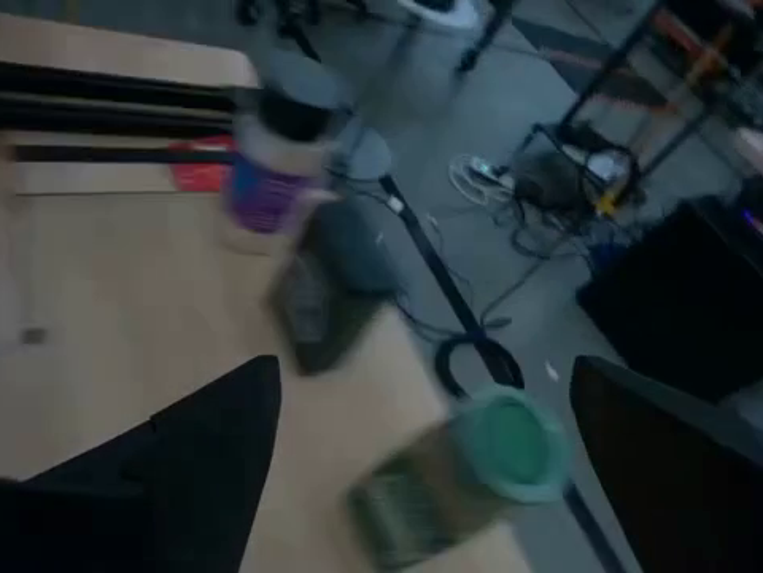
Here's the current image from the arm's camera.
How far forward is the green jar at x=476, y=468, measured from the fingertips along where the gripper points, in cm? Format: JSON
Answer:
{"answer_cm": 4.6}
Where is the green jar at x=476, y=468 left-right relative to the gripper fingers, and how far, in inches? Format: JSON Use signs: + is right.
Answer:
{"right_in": 0.9}
